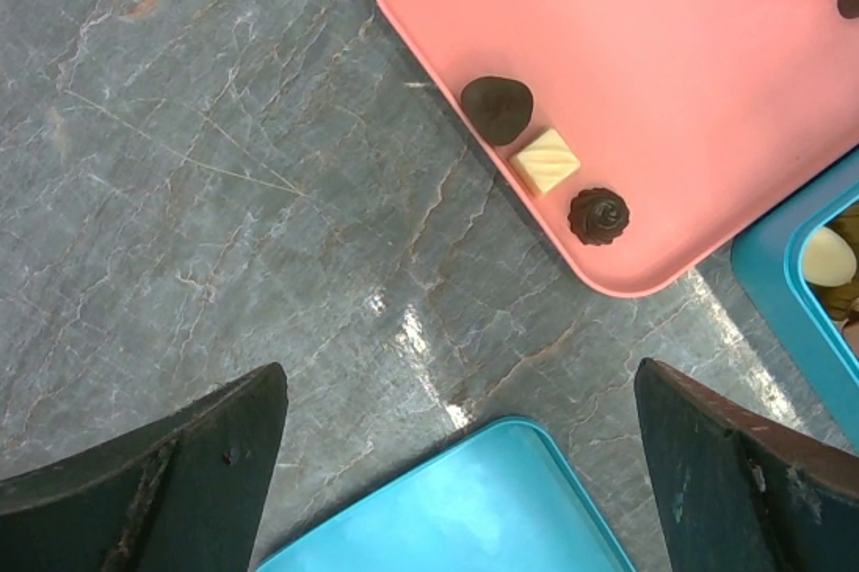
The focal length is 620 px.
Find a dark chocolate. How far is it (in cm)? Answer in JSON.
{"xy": [599, 213], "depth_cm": 29.5}
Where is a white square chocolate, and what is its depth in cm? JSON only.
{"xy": [546, 162], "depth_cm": 29.2}
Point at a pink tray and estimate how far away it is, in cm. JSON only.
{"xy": [685, 49], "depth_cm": 30.3}
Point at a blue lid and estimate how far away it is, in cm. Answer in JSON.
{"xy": [480, 563], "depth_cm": 33.0}
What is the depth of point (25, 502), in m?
0.068
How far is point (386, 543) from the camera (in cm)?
32.8
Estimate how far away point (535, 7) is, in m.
0.299
